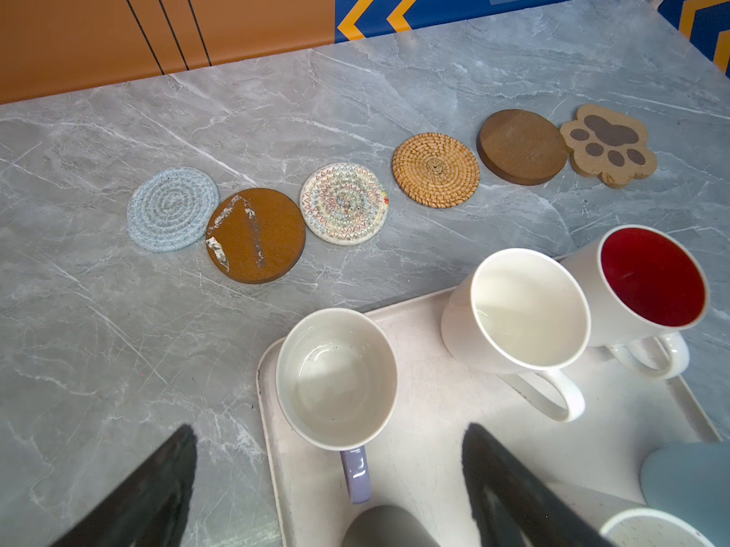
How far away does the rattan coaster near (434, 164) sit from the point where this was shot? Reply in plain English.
The z-distance from the camera to the rattan coaster near (434, 164) is 386 millimetres.

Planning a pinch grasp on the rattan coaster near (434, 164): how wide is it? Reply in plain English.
A grasp on the rattan coaster near (434, 164) requires a jaw opening of about 105 millimetres.

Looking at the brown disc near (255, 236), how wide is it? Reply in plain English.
Edge to edge, the brown disc near (255, 236) spans 109 millimetres.

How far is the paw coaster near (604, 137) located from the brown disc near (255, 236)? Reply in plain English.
In the real scene, the paw coaster near (604, 137) and the brown disc near (255, 236) are separated by 464 millimetres, point to point.

